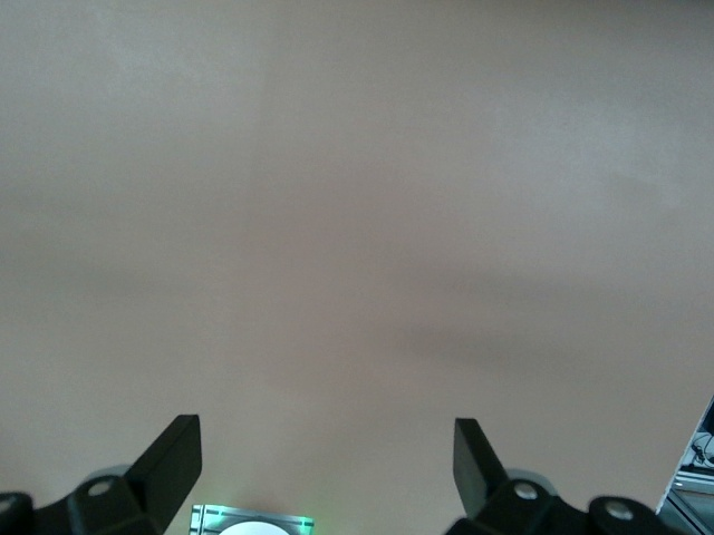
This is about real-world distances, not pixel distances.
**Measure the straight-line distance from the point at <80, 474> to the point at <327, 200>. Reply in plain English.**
The real-world distance between the point at <80, 474> and the point at <327, 200> is approximately 56.5 cm.

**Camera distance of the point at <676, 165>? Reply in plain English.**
From the look of it, the point at <676, 165> is 58.4 cm from the camera.

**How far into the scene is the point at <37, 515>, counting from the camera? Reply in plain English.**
From the look of it, the point at <37, 515> is 10.2 cm from the camera.

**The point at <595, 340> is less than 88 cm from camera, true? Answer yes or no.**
Yes.

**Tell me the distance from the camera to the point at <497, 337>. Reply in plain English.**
The point at <497, 337> is at a depth of 63.4 cm.

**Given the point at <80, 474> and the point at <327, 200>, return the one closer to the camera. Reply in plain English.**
Looking at the point at <80, 474> and the point at <327, 200>, the camera sits closer to the point at <327, 200>.

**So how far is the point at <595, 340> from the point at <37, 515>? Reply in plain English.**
In the real scene, the point at <595, 340> and the point at <37, 515> are separated by 69.6 cm, point to point.

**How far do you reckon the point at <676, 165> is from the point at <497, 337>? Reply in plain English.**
The vector from the point at <676, 165> to the point at <497, 337> has a length of 33.8 cm.

